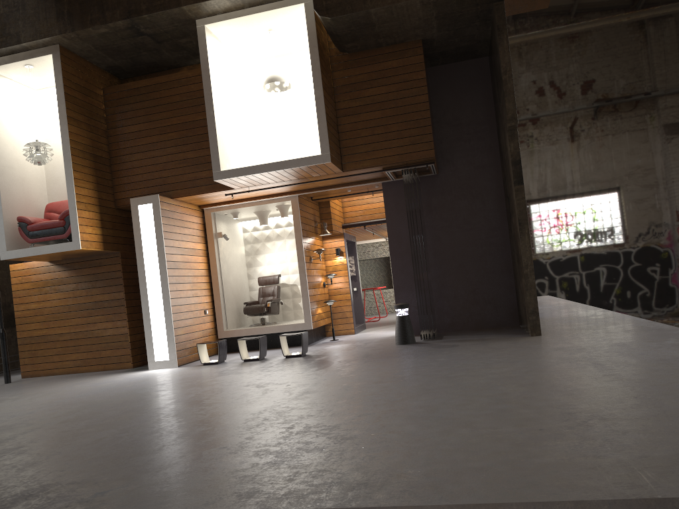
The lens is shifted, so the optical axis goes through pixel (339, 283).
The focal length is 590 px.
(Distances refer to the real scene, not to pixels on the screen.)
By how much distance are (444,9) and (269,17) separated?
2.87 m

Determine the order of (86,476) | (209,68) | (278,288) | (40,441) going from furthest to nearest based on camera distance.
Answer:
1. (278,288)
2. (209,68)
3. (40,441)
4. (86,476)

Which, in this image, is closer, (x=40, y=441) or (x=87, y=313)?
(x=40, y=441)

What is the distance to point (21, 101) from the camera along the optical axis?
36.3 ft

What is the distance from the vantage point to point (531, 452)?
11.0ft

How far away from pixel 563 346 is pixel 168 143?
770 cm

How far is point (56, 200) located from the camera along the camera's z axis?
11.4 meters

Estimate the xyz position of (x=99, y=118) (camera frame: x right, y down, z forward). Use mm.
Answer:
(-4475, -3084, 10935)

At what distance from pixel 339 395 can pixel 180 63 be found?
833cm

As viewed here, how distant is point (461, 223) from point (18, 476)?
8.75 metres

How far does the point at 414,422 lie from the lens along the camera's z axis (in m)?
4.37

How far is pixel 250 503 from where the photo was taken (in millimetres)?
3035

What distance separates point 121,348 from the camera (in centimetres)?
1113

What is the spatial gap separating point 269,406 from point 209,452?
151 centimetres

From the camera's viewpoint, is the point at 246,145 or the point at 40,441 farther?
the point at 246,145

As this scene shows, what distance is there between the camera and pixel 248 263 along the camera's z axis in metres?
13.7

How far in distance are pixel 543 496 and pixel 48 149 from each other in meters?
10.4

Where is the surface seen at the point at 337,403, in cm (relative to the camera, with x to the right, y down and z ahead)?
(-2, 111, 541)

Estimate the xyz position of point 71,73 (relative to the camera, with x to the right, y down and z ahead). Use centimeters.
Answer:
(-469, -368, 1029)

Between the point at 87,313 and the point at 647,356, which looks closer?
the point at 647,356

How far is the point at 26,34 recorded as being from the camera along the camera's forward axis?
9845mm

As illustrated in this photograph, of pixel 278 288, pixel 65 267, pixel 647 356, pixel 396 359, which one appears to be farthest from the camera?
pixel 278 288

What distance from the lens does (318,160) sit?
30.6ft
